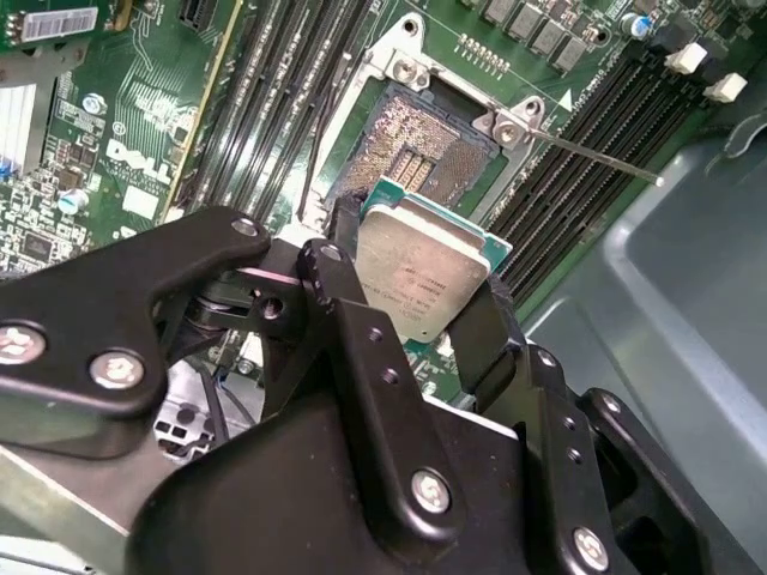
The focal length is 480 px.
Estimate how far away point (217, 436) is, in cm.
22.0
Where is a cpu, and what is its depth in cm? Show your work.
Position in the image: (420, 268)
Endpoints: (358, 235), (470, 298)
Size in the image = √((470 − 358)² + (298 − 235)²) = 129 px
Real size ≈ 4.2 cm
Distance from the camera = focal length × real size ÷ size in the image = 480 × 4.2 ÷ 129 = 15.6 cm
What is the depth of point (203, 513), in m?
0.054
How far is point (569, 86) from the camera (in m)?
0.179
